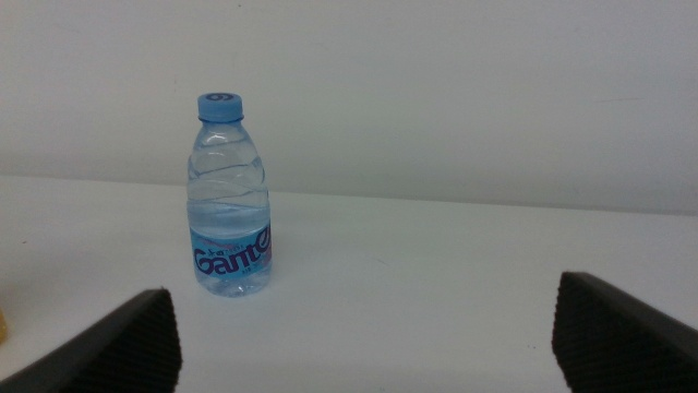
what depth is the blue label at
Answer in cm. 40.7 cm
How far is the blue label seen at <229, 258> located from the bottle seen at <226, 187>, in cm? 6.1 cm
Determine whether the bottle seen at <226, 187> is narrower than 3 cm. True or false? False
Give the depth of the bottle seen at <226, 187> relative to the camera. Answer in cm. 38.8 cm
